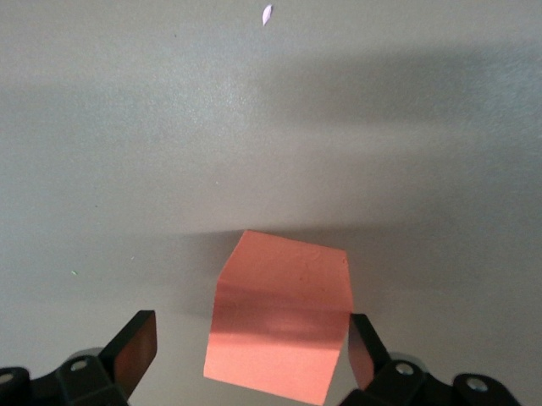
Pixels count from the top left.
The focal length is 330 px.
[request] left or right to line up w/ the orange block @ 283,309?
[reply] From what I can see, right.
